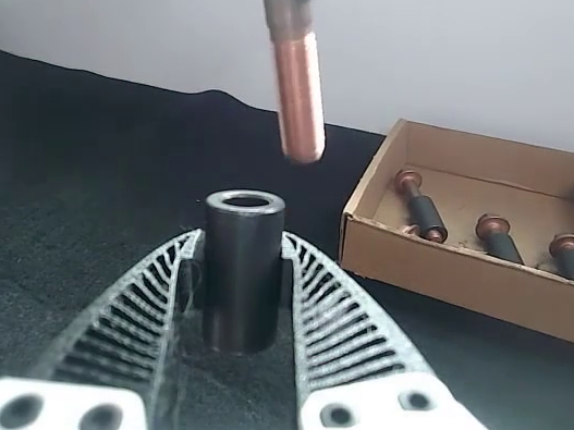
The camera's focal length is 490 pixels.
(1) Width of the dark sleeve located at (243, 283) please. Reply in plain English.
Solution: Edge to edge, the dark sleeve located at (243, 283) spans 1.9 cm.
(2) Give me a length estimate for the dark sleeve located at (243, 283). Reply in plain English.
Solution: The actual length of the dark sleeve located at (243, 283) is close to 4.1 cm.
(3) Farther one, the dark sleeve located at (243, 283) or the box located at (452, 272)? Reply in plain English.
Solution: Of the dark sleeve located at (243, 283) and the box located at (452, 272), the camera is farther from the box.
